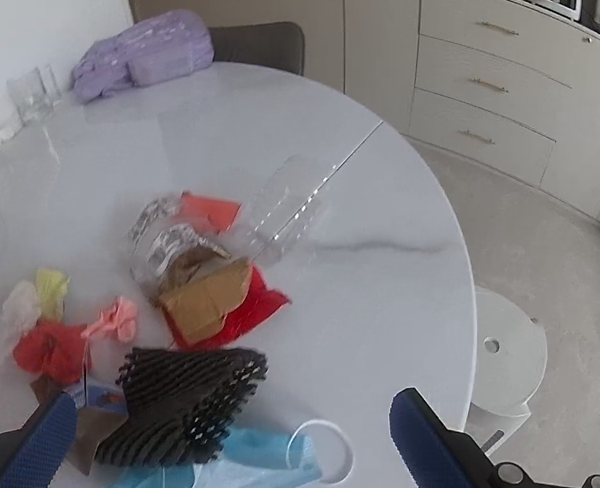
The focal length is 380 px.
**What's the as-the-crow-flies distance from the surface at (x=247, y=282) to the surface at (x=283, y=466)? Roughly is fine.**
roughly 143 millimetres

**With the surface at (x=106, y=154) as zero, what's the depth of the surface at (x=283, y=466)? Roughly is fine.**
roughly -336 millimetres

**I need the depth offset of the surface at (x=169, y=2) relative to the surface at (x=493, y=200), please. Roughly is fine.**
roughly 394 millimetres

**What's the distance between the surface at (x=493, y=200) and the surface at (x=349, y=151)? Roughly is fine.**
roughly 1500 millimetres

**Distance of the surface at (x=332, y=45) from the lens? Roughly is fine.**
roughly 1885 millimetres

